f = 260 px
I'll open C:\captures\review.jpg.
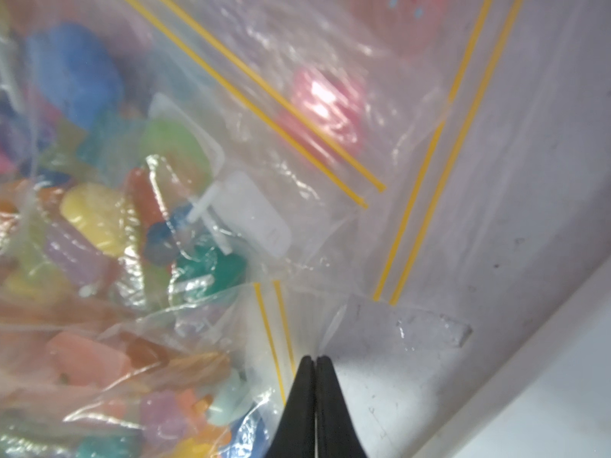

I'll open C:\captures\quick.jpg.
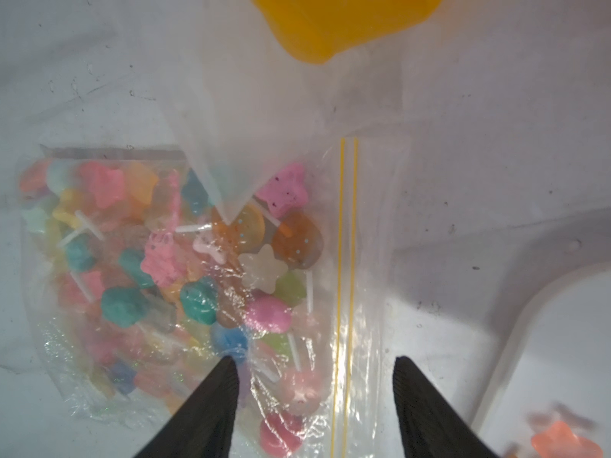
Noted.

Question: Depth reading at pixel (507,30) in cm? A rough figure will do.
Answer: ~8 cm

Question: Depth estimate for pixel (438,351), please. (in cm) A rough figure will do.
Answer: ~11 cm

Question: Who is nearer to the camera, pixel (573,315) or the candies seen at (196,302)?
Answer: pixel (573,315)

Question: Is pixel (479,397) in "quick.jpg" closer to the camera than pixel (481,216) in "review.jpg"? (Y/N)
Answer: N

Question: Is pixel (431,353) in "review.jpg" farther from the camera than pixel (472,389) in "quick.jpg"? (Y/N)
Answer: N

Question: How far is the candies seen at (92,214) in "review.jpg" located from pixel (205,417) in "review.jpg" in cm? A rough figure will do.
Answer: ~8 cm

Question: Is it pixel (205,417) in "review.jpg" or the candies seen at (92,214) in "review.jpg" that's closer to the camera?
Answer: the candies seen at (92,214) in "review.jpg"

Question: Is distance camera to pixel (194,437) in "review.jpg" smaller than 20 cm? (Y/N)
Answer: Y

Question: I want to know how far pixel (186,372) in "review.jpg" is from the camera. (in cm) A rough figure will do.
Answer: ~10 cm

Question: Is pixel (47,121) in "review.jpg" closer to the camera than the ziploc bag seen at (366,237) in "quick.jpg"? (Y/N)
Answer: Y

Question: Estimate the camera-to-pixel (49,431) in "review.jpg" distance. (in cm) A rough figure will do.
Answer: ~9 cm

